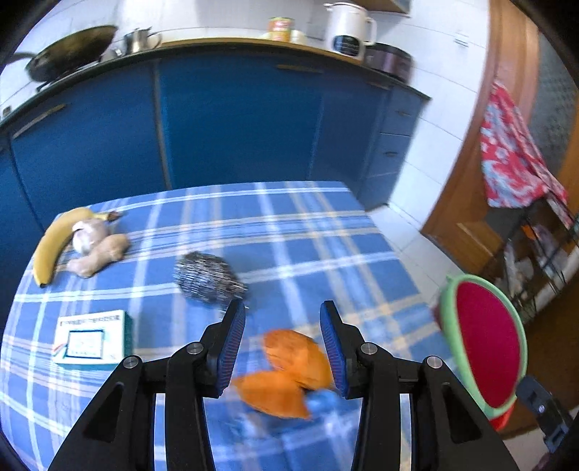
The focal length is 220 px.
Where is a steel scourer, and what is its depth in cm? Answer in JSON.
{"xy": [206, 279], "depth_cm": 16.9}
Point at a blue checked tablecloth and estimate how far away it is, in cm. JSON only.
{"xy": [290, 236], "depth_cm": 26.4}
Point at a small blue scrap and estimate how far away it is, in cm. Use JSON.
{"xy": [322, 402], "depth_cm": 12.2}
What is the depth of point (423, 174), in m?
1.079
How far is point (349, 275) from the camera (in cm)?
23.1
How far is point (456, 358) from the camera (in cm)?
17.0
